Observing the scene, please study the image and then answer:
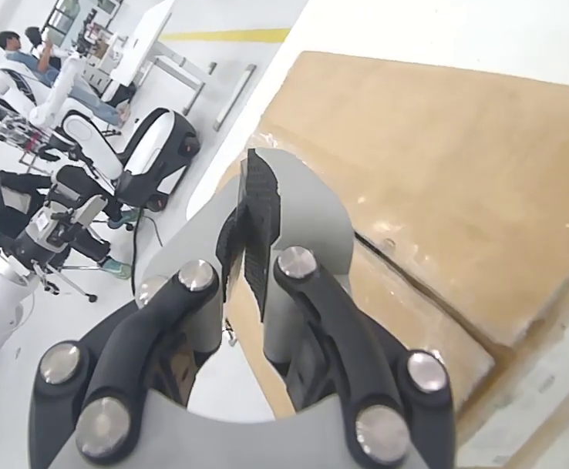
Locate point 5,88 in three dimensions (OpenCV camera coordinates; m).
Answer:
(-1.416, -0.724, 1.636)

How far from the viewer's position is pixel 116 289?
2.44 m

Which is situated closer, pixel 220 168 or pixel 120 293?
pixel 220 168

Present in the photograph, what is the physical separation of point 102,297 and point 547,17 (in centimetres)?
277.3

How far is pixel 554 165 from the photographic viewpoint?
157 mm

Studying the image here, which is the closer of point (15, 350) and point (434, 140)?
point (434, 140)

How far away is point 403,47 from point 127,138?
3.63 m

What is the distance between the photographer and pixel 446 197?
0.19m

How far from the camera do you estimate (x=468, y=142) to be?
192 mm

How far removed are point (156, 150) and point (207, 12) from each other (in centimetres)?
212.9

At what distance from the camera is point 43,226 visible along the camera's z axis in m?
0.49

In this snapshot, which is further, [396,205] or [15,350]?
[15,350]

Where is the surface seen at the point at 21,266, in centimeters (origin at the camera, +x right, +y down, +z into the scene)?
(-36.6, 4.8, 48.7)

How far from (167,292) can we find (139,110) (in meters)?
4.16

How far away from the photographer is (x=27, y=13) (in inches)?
208.78

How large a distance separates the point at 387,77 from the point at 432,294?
0.16 meters

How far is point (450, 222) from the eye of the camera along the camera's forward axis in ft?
0.61

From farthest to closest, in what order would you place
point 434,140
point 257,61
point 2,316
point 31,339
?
point 31,339 → point 257,61 → point 2,316 → point 434,140

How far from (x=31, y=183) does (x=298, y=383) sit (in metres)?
2.69

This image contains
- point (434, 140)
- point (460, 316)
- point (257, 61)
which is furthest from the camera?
point (257, 61)

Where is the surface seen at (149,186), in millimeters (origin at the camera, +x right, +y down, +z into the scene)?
(-834, -283, 2170)

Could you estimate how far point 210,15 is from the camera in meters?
3.23

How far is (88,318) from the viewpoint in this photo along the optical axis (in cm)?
262.7
